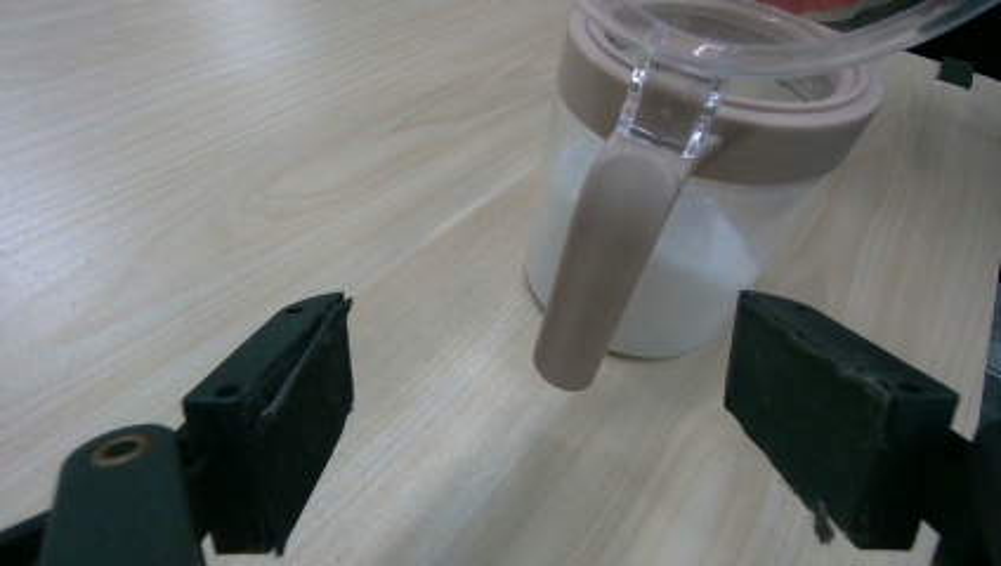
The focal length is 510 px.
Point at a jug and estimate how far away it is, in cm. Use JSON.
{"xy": [721, 93], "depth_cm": 9.6}
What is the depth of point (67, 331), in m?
0.161
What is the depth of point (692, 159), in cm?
10.3
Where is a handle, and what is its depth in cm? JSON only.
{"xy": [638, 173], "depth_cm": 9.7}
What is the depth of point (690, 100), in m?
0.095
